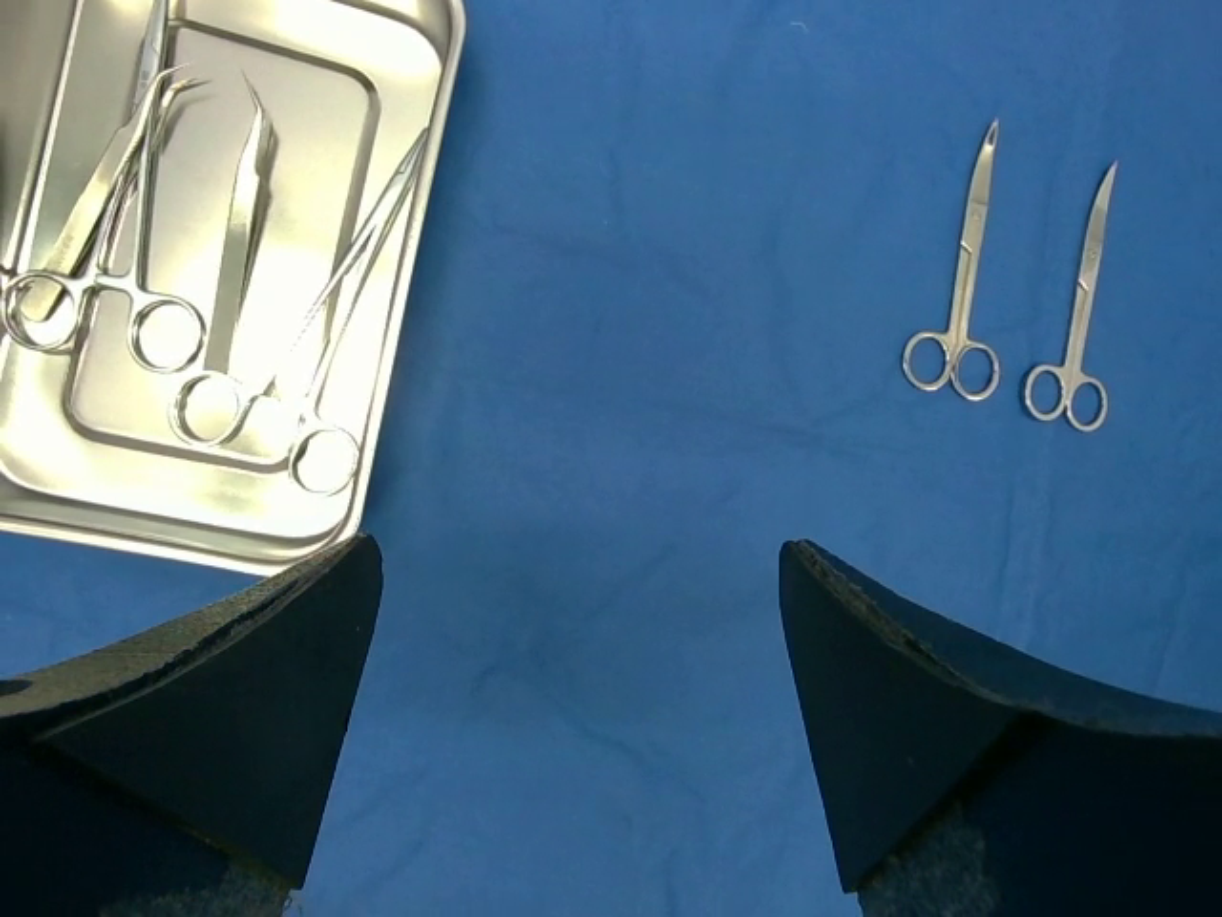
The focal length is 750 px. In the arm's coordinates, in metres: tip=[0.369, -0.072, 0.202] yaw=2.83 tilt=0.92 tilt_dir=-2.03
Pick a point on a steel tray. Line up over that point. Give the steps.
Steel tray: at (350, 75)
Spot straight below the gripper: (517, 515)
Gap right in the picture ≈ -0.074 m
Gap up in the picture ≈ 0.183 m
Picture right, in the arm's axes = (cos(yaw), sin(yaw)) = (cos(2.83), sin(2.83)) = (-0.952, 0.307)
Picture up, in the arm's axes = (-sin(yaw), cos(yaw)) = (-0.307, -0.952)
Move = gap right × picture right + gap up × picture up = -0.074 × (-0.952, 0.307) + 0.183 × (-0.307, -0.952) = (0.014, -0.197) m
Goal = tip + move = (0.369, -0.072) + (0.014, -0.197) = (0.383, -0.269) m
Length of the move = √(0.014² + (-0.197)²) = 0.197 m
Lined up before moving (within 0.02 m)? 0.197 ≥ 0.02, so no
